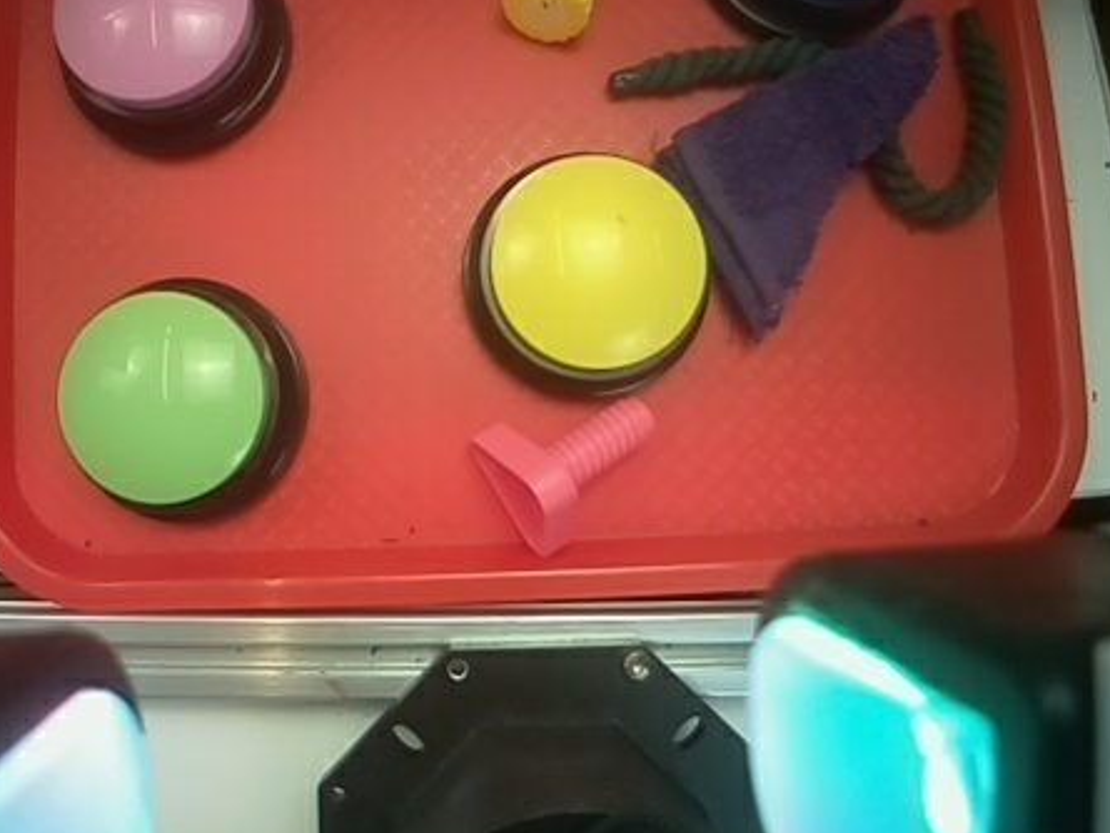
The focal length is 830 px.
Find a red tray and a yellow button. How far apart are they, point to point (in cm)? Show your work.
Red tray: at (382, 505), depth ≈ 29.5 cm
Yellow button: at (589, 270), depth ≈ 27.2 cm
Gap across the image ≈ 10.7 cm
Depth gap = 29.5 − 27.2 = 2.3 cm
Distance = √(gap across the image² + depth gap²) = √(10.7² + 2.3²) = 10.9 cm
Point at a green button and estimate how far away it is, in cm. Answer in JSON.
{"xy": [175, 395], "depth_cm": 26.3}
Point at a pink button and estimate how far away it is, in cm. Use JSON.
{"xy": [163, 21], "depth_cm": 27.5}
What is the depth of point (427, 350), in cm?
29.9
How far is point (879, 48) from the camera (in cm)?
28.0
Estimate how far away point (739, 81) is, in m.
0.307
